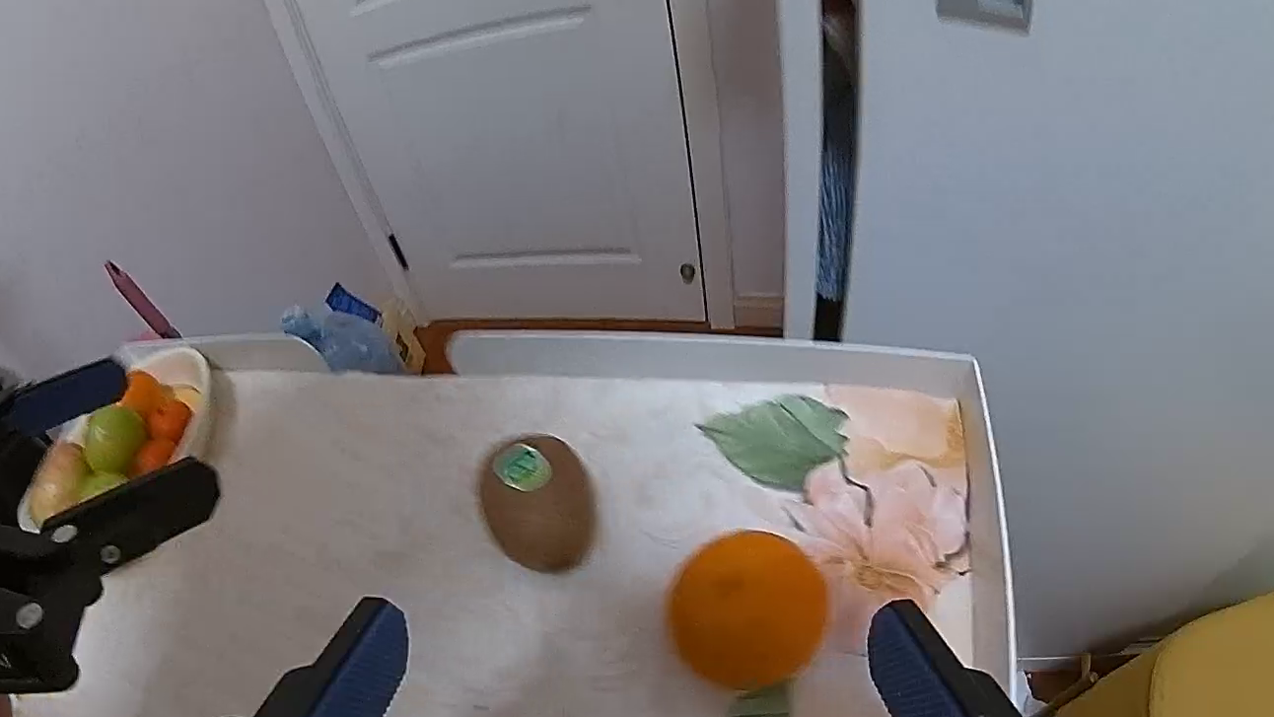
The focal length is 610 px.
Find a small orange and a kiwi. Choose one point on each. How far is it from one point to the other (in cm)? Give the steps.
Small orange: at (748, 599), depth ≈ 18.9 cm
Kiwi: at (534, 487), depth ≈ 23.9 cm
Difference in the image plane ≈ 8.3 cm
Depth difference = 23.9 - 18.9 = 5.0 cm
Total distance = sqrt(difference in the image plane^2 + depth difference^2) = sqrt(8.3^2 + 5.0^2) = 9.7 cm
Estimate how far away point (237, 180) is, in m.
0.905
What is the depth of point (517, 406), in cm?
31.2
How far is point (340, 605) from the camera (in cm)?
25.6
